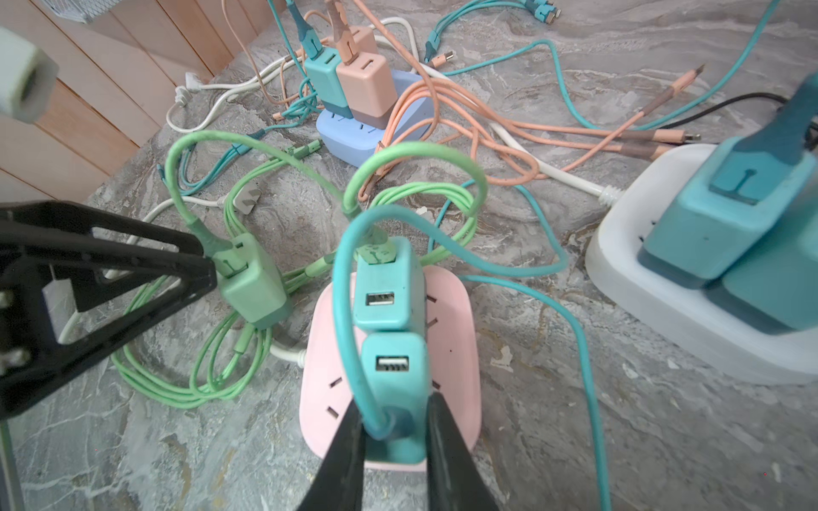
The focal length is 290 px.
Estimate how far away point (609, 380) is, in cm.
14.8
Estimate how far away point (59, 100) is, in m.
0.418
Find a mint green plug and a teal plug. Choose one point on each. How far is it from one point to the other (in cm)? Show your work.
Mint green plug: at (251, 282), depth ≈ 16.2 cm
Teal plug: at (720, 226), depth ≈ 10.1 cm
Offset in the image plane ≈ 19.6 cm
Depth offset = 16.2 − 10.1 = 6.1 cm
Total distance = √(offset in the image plane² + depth offset²) = √(19.6² + 6.1²) = 20.5 cm
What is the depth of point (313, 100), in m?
0.309
